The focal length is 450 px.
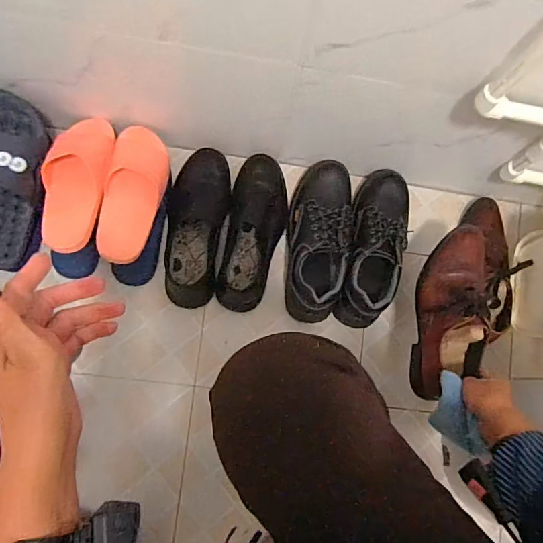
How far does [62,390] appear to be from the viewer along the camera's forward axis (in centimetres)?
31.3

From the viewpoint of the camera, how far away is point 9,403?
0.984 feet

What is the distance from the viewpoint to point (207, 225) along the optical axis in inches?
32.59

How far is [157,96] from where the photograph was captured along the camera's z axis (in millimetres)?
845

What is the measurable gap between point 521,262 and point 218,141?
0.60m

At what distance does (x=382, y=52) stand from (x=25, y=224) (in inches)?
23.84

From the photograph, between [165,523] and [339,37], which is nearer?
[339,37]

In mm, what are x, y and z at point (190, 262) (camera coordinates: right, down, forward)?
(-140, -12, 801)

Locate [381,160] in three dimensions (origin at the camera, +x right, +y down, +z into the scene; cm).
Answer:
(20.7, -20.3, 87.5)

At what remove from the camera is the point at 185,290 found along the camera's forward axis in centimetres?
79.1

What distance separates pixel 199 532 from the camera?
75.4cm

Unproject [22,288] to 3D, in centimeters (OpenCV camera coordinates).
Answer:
(-18.2, 1.4, 33.4)

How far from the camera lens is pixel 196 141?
0.88 metres

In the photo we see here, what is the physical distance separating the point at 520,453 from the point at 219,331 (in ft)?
1.68

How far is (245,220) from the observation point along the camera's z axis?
828 millimetres

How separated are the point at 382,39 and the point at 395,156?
271 millimetres

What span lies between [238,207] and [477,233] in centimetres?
40.4

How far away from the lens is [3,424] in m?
0.30

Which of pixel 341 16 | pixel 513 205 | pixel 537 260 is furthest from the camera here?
pixel 513 205

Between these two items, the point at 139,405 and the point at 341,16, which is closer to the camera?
the point at 341,16

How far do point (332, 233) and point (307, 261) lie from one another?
0.06m

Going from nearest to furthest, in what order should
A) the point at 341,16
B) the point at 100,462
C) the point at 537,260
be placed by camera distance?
the point at 341,16 < the point at 100,462 < the point at 537,260

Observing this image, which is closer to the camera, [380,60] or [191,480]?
[380,60]
